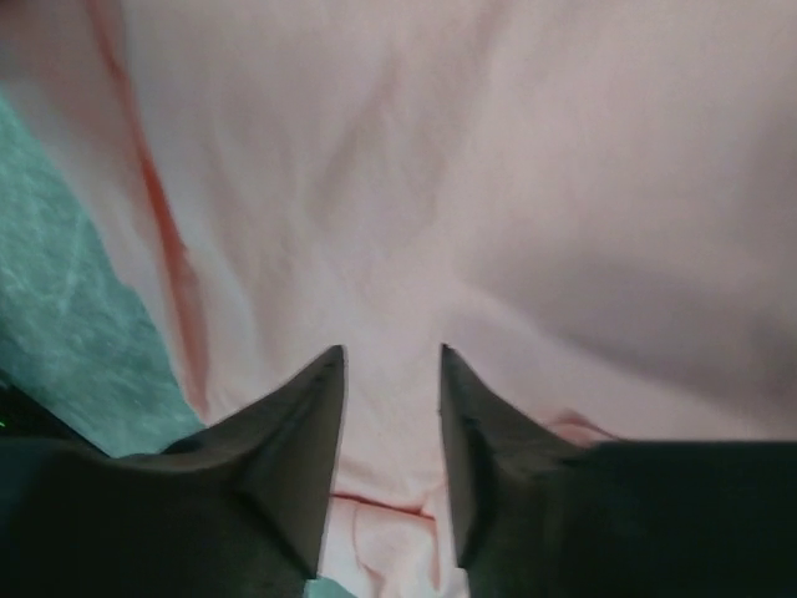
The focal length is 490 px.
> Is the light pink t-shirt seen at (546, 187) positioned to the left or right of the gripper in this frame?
right
